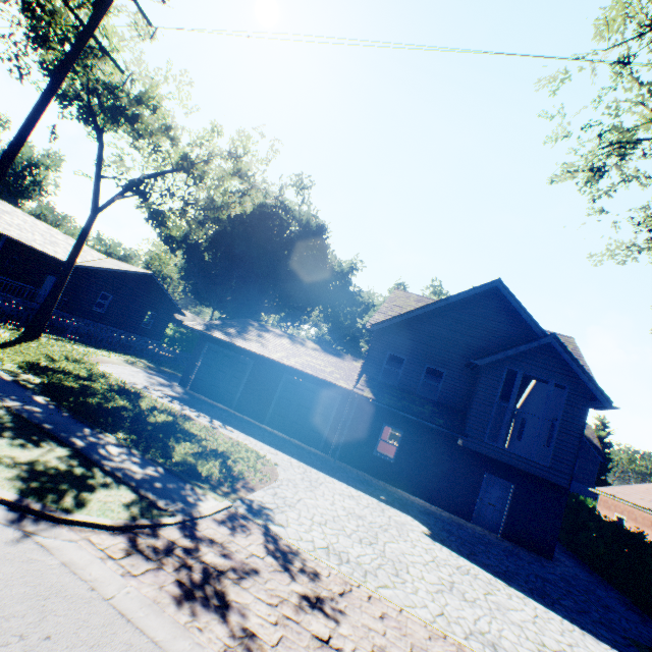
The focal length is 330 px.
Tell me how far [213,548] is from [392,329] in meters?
13.7

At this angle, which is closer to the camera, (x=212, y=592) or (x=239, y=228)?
(x=212, y=592)

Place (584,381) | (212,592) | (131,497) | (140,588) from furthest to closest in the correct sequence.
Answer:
(584,381)
(131,497)
(212,592)
(140,588)

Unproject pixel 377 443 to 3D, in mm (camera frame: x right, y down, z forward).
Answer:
(2545, 5820, 16125)

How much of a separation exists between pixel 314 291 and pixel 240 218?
1735cm

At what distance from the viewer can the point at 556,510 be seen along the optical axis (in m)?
13.8

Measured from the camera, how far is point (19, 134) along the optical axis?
24.6 feet

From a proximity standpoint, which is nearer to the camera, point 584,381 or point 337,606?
point 337,606

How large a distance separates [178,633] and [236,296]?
4258 cm

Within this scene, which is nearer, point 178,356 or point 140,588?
point 140,588

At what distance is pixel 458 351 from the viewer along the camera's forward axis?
16.4 metres

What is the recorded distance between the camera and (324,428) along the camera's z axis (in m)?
17.0

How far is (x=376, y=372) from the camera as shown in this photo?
1706cm

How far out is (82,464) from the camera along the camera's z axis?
6.36 meters

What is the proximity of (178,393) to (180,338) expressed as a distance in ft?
96.0

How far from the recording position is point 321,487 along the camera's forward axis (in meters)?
11.1

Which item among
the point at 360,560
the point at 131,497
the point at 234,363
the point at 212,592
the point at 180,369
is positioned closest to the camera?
the point at 212,592

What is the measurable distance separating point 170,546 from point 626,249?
18.1 m

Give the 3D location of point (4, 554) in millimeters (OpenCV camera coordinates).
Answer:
(-3807, 2709, 3861)

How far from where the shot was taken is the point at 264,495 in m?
8.55

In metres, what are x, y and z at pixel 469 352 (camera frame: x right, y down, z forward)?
(7.13, 1.34, 16.23)

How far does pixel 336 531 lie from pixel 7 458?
688cm

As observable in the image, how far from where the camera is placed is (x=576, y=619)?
855 cm
